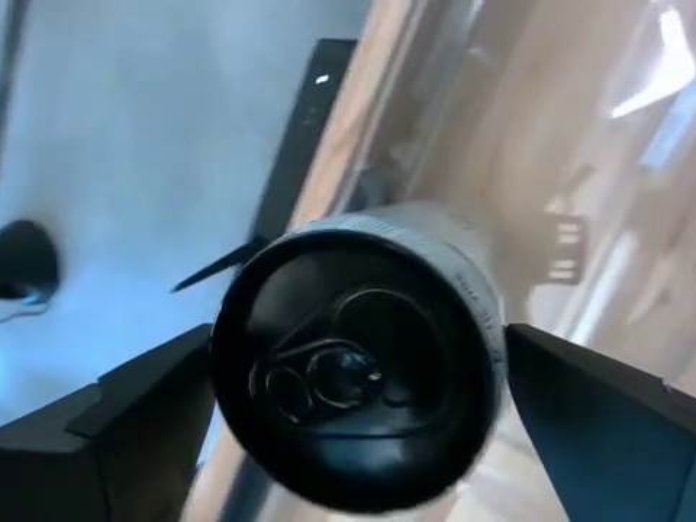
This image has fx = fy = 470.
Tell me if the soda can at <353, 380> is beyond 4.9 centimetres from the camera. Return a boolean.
true

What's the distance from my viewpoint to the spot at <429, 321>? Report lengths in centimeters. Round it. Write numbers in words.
eight centimetres

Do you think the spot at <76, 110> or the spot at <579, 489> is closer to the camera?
the spot at <579, 489>

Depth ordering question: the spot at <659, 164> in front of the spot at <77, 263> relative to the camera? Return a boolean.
true

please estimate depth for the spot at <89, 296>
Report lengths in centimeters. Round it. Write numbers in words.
one hundred eleven centimetres

